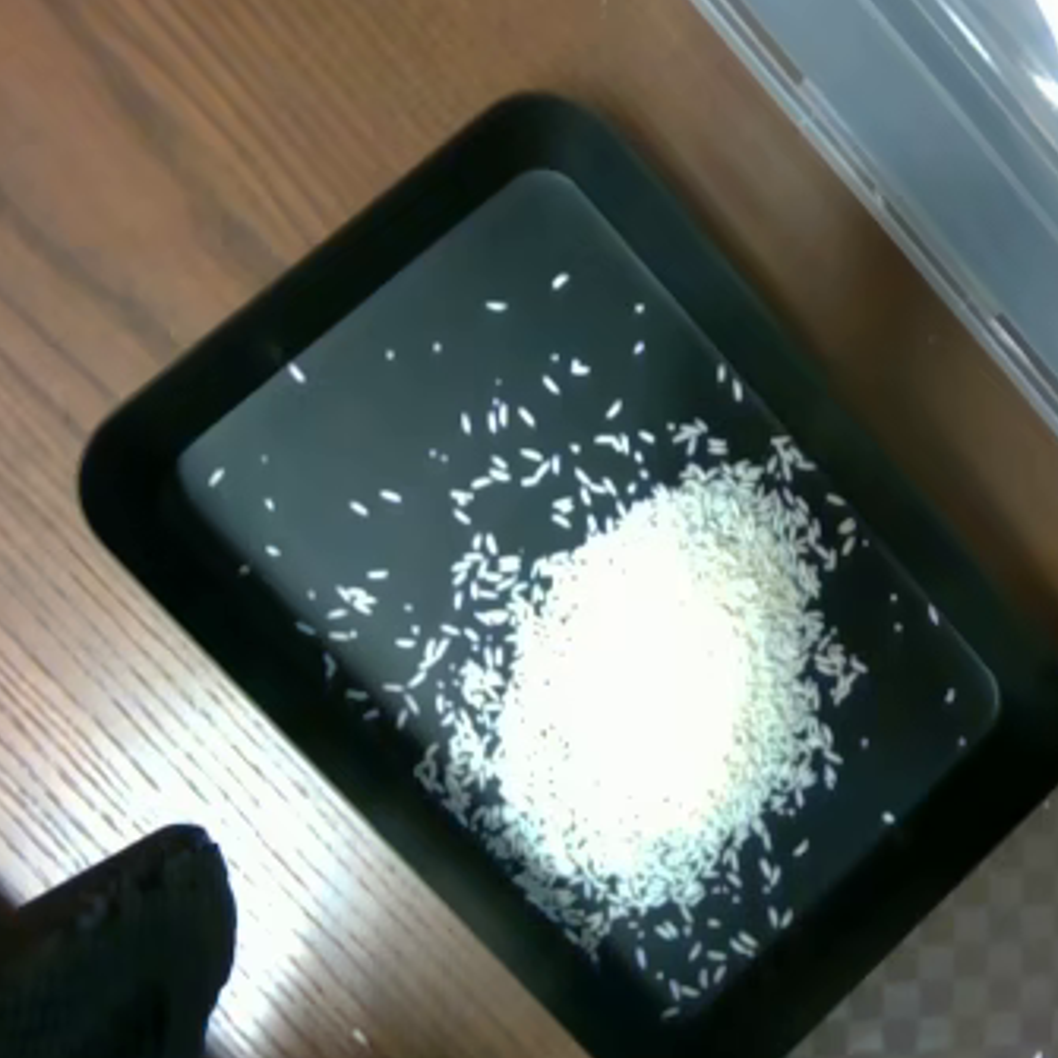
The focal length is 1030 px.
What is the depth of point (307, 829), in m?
0.325
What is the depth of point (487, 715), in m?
0.332
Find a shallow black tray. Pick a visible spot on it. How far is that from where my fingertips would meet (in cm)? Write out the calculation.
Where the fingertips would meet: at (671, 877), depth ≈ 9.5 cm
Shallow black tray: at (314, 399), depth ≈ 32.6 cm
Ahead = object depth − fingertip depth = 32.6 − 9.5 = 23.1 cm
Right of the fingertips ≈ -11.6 cm
Down from the fingertips ≈ -7.0 cm
Distance = √(ahead² + right² + down²) = √(23.1² + (-11.6)² + (-7.0)²) = 26.8 cm
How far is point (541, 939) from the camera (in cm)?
33.1
